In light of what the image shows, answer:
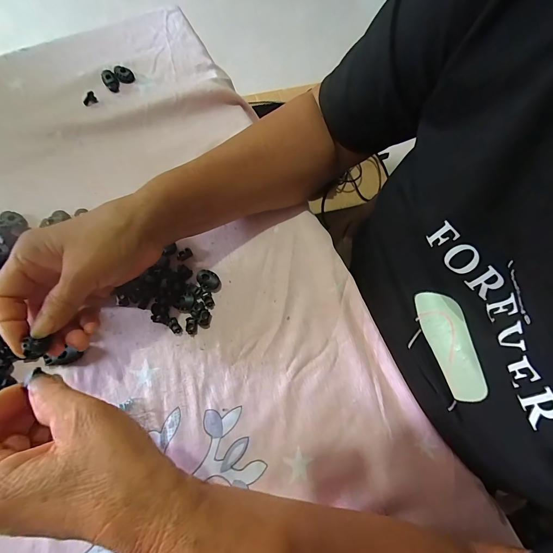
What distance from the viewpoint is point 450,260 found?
201 mm

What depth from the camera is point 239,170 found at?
0.271 m

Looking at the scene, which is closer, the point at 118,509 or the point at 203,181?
the point at 118,509

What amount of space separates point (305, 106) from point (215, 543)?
0.337 metres

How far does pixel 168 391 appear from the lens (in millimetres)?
276

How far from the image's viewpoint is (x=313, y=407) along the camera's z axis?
27.4cm

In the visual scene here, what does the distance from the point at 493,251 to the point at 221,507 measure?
0.713 feet

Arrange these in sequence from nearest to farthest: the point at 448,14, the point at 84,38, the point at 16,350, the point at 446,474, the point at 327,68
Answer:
the point at 448,14, the point at 16,350, the point at 446,474, the point at 84,38, the point at 327,68

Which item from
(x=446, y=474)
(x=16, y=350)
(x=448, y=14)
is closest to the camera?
(x=448, y=14)

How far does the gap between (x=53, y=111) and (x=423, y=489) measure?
1.805 ft

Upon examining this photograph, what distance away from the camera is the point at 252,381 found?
0.923ft

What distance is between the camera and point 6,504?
147mm

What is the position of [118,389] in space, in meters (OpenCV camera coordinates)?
(-0.141, 0.101, 0.274)

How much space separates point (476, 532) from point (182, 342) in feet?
0.955

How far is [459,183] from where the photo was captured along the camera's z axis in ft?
0.625

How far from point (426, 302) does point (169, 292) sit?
0.228m

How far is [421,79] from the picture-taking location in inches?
8.58

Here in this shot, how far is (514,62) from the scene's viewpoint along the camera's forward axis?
165mm

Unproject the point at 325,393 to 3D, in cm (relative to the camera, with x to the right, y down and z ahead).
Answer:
(4.4, 10.6, 27.9)

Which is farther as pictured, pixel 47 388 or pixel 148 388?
pixel 148 388

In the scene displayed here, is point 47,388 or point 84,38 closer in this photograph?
point 47,388

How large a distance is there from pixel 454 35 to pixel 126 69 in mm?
372

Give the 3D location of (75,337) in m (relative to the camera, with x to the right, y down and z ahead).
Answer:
(-0.154, 0.047, 0.237)
